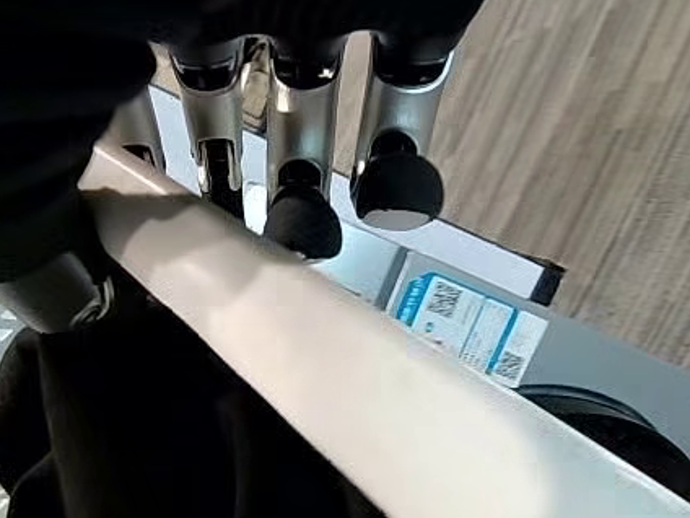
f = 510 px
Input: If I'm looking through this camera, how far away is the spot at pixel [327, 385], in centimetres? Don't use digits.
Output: eight centimetres
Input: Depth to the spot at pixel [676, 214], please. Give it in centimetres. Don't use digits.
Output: ninety-eight centimetres
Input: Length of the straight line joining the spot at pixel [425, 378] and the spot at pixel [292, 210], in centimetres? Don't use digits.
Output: nine centimetres
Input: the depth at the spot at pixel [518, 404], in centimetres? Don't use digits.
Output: seven centimetres
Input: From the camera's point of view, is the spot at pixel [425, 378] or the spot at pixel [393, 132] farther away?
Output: the spot at pixel [393, 132]
